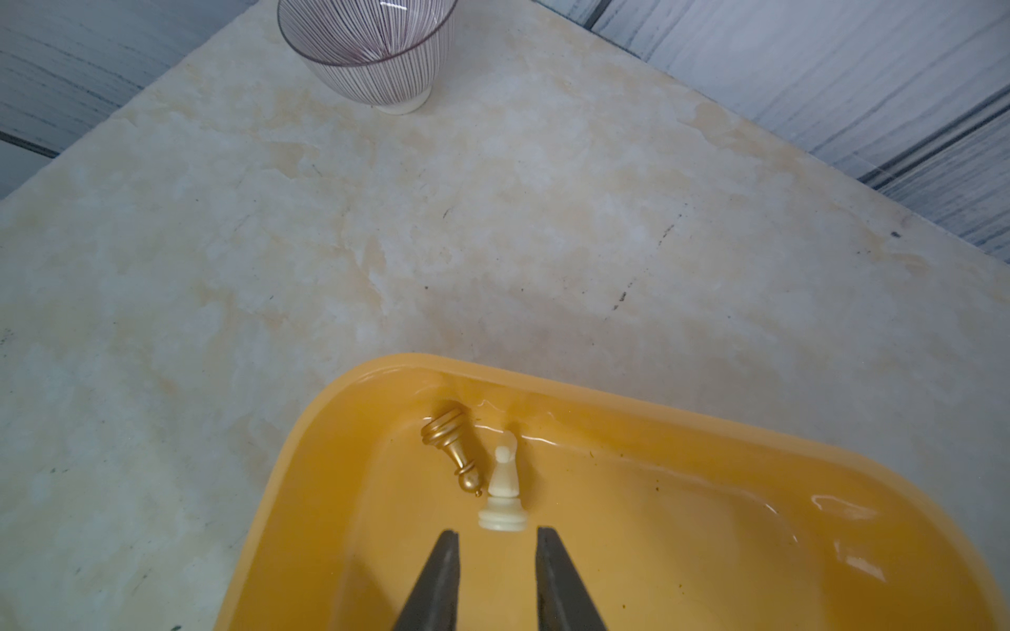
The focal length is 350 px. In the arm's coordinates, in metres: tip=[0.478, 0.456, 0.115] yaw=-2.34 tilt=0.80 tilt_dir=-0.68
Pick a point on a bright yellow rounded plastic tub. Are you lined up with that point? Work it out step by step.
Bright yellow rounded plastic tub: pixel (724, 524)
Spot straight below the gripper: (514, 502)
Offset right in the image ≈ 0.101 m
Offset up in the image ≈ -0.009 m
Image right, in the arm's axes = (cos(yaw), sin(yaw)) = (cos(-2.34), sin(-2.34)) = (-0.696, -0.718)
Image up, in the arm's axes = (-sin(yaw), cos(yaw)) = (0.718, -0.696)
Move = offset right · image right + offset up · image up = 0.101 · (-0.696, -0.718) + (-0.009) · (0.718, -0.696) = (-0.077, -0.066) m
Goal = tip + move = (0.478, 0.456) + (-0.077, -0.066) = (0.401, 0.390) m
Length of the move = √((-0.077)² + (-0.066)²) = 0.101 m
Lined up (within 0.02 m)? 0.101 ≥ 0.02, so no
